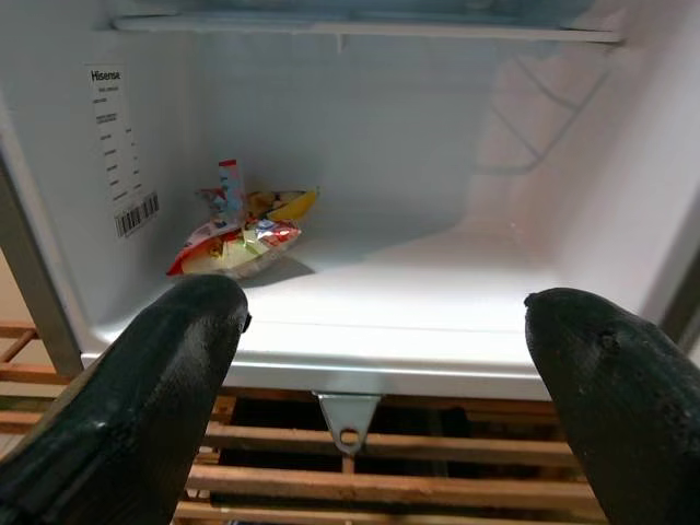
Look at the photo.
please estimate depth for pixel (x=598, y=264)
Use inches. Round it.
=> Close to 12 inches.
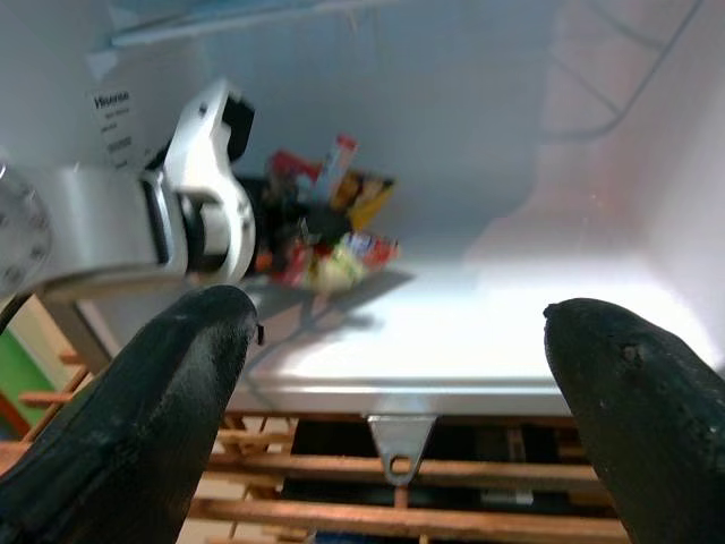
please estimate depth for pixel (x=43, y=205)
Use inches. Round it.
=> Close to 7 inches.
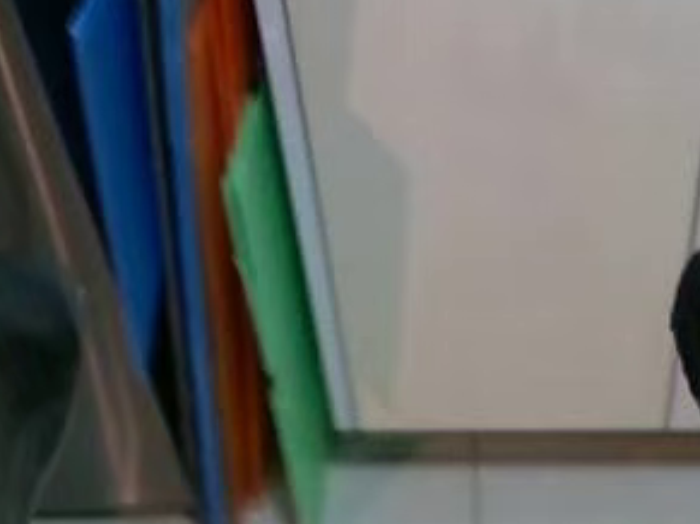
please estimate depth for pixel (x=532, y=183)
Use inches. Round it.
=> Close to 29 inches.
